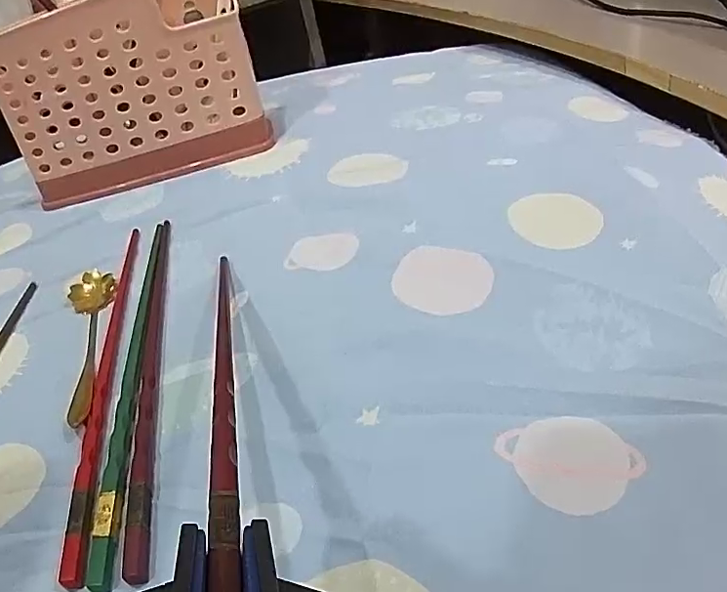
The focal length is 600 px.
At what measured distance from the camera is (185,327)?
0.272m

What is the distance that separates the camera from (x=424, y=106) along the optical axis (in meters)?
0.446

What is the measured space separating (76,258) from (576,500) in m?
0.309

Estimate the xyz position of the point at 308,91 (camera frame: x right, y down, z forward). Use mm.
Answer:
(-41, -182, 517)

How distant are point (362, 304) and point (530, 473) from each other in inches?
4.35

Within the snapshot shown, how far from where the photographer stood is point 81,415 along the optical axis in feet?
0.754

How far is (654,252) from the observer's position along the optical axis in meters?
0.278

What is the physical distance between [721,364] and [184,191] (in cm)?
32.8

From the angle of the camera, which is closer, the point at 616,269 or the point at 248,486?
the point at 248,486

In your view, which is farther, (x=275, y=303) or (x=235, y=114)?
(x=235, y=114)

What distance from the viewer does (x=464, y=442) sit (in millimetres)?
204

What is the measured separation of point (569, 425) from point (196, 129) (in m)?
0.318

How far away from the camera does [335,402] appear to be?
225mm

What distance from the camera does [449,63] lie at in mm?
538

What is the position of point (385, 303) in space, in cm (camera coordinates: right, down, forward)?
(1.0, 0.3, 26.8)

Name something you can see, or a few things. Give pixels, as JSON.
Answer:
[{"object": "dark red chopstick", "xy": [224, 403]}]

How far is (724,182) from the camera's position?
33.4 centimetres

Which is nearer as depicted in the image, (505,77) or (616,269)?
(616,269)
